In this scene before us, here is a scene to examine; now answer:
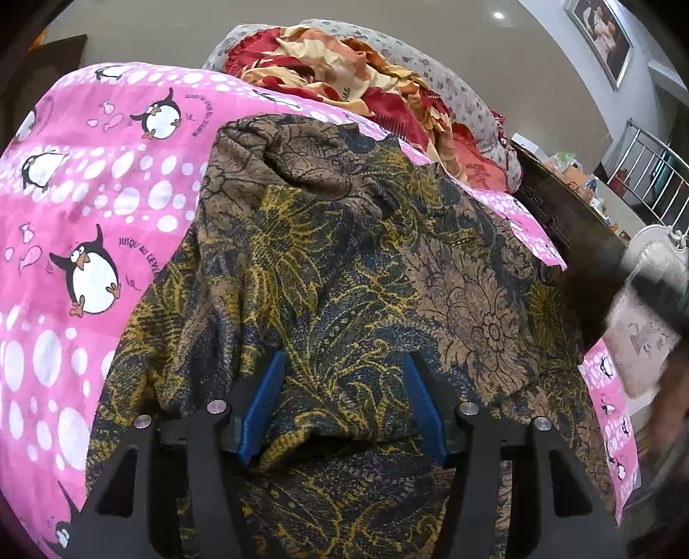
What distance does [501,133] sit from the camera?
0.863 meters

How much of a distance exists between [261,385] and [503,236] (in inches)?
11.80

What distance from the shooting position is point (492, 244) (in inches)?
9.77

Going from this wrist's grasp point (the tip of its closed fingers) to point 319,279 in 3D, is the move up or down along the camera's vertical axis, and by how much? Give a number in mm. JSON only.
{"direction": "up", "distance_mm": 39}

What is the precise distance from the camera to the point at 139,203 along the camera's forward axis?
0.120 meters

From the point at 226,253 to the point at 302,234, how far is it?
0.044 metres

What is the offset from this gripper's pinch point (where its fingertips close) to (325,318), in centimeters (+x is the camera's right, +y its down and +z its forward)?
(-1.0, -1.9, 0.1)

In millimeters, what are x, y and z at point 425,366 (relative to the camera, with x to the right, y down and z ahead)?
(31, 30, 96)

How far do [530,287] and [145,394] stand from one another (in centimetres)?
33.0

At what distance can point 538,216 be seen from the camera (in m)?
1.025

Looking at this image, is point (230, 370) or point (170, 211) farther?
point (170, 211)

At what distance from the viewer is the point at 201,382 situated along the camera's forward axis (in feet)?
0.269

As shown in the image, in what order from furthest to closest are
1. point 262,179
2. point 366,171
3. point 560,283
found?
point 560,283 > point 366,171 > point 262,179

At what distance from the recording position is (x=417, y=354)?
104 mm

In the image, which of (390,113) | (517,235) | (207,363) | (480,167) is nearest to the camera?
(207,363)

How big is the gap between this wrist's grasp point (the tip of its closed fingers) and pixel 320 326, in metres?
0.020

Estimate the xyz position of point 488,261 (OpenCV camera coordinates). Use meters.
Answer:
(0.141, -0.026, 0.233)

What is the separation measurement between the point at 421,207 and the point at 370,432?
7.17 inches

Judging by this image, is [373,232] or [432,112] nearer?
[373,232]

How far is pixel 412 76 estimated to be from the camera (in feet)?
2.040

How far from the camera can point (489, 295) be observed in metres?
0.206

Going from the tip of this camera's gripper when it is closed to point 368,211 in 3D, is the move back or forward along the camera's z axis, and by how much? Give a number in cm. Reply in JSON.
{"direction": "forward", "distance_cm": 5.3}

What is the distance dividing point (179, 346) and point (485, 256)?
0.256 m

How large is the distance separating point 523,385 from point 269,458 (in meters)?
0.184

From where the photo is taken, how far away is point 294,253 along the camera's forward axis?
0.134m

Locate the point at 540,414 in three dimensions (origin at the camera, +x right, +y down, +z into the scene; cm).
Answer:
(15.0, 9.8, 14.5)
